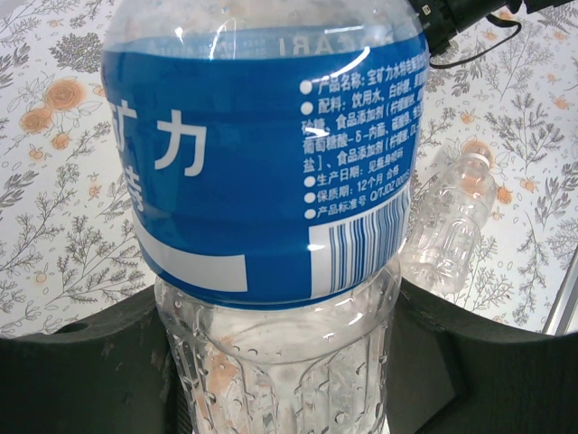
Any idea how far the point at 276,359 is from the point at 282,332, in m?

Approximately 0.008 m

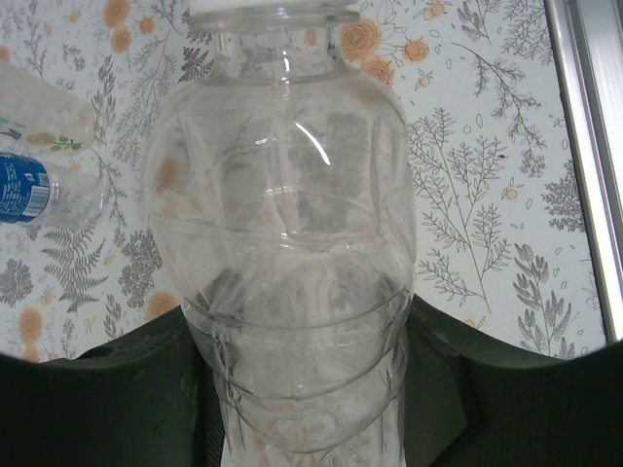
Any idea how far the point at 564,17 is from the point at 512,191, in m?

Approximately 0.140 m

